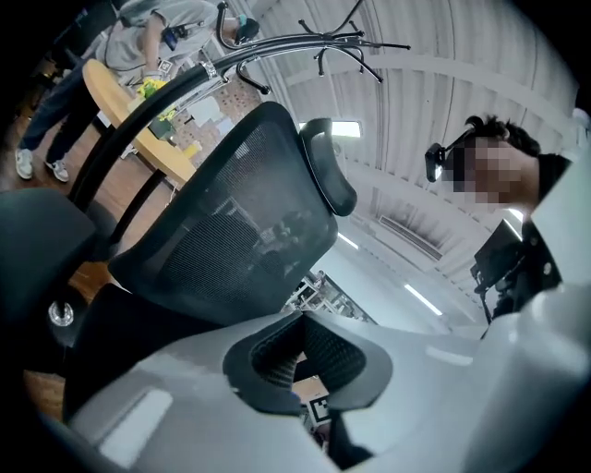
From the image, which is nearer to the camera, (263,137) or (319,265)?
(263,137)

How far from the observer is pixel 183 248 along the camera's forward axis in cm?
21.1

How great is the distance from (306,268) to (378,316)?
12.417 feet

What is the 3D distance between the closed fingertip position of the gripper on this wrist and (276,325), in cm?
3.6

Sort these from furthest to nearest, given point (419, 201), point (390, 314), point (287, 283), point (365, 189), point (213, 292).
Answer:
point (390, 314) → point (365, 189) → point (419, 201) → point (287, 283) → point (213, 292)

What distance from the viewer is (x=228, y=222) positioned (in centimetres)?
26.2

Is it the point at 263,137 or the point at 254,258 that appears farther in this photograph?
the point at 254,258

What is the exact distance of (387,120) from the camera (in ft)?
4.120

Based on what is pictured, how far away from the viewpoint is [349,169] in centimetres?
224.9

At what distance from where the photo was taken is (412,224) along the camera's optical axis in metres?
2.030

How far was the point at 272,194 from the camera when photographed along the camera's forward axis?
321 millimetres

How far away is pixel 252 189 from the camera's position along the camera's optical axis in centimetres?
27.9

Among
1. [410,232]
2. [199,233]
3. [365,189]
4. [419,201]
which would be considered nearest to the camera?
[199,233]

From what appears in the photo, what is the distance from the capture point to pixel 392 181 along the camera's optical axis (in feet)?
5.816

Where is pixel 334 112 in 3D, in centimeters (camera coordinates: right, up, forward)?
(53.1, 189.2, 161.2)

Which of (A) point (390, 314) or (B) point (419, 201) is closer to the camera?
(B) point (419, 201)

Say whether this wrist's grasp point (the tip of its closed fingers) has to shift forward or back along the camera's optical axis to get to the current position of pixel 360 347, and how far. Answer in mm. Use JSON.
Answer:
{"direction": "back", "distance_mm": 55}

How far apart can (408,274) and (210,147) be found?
4704mm

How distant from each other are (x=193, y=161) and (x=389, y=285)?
5.122 meters

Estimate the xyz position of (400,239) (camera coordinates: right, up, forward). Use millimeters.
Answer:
(1796, -2, 2159)

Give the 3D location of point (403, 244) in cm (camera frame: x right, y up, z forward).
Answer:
(186.8, -8.6, 216.9)

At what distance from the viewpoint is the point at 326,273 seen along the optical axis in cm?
395.6

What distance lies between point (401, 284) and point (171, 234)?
423.8 cm

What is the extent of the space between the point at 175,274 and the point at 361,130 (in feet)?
6.162

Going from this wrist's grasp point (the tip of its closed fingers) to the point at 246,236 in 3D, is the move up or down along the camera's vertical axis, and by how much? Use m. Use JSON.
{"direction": "up", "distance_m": 0.061}

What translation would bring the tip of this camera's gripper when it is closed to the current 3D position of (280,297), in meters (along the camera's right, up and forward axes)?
(-0.069, -0.138, 0.326)

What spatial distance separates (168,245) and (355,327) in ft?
0.940
